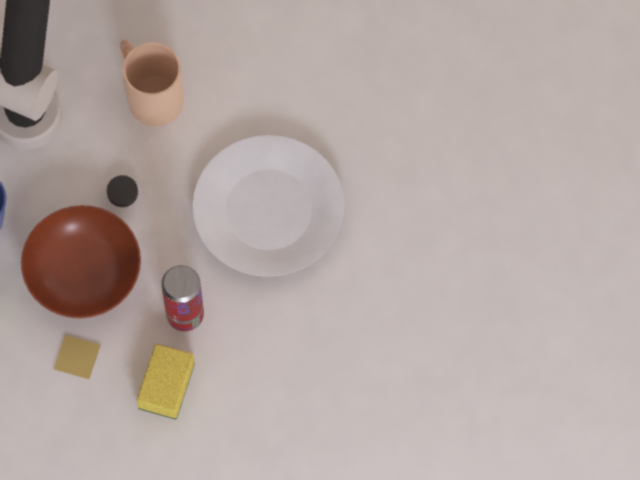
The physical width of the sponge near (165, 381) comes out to 0.2 feet.
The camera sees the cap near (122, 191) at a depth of 12.4 feet.
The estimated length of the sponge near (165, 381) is 0.3 feet.
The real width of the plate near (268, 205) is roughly 0.7 feet.
